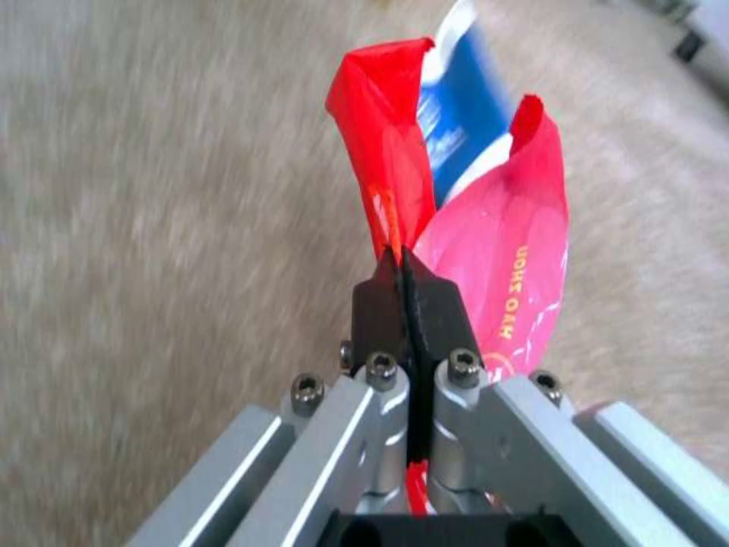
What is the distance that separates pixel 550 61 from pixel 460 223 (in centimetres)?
45.4

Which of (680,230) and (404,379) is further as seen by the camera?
(680,230)

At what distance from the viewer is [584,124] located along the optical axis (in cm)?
42.7

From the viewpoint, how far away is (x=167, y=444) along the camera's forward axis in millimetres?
127

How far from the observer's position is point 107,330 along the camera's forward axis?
0.453ft

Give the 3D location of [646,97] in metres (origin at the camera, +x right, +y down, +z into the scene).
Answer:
(0.454, -0.213, 0.591)

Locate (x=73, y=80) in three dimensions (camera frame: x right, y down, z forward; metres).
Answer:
(-0.152, -0.075, 0.190)

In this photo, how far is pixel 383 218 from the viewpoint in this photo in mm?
144

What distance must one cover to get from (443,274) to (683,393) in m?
0.215

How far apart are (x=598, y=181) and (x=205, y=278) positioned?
0.370 meters

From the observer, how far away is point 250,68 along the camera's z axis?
0.246 metres

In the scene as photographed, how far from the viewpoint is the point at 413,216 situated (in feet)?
0.488

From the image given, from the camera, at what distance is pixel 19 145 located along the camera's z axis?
16.2 cm

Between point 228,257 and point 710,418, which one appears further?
point 710,418

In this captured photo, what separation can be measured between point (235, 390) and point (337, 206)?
0.100 metres

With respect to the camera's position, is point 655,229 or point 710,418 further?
point 655,229

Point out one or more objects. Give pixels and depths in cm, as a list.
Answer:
- red wrapper (493,251): 15.0 cm

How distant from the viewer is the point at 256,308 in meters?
0.165
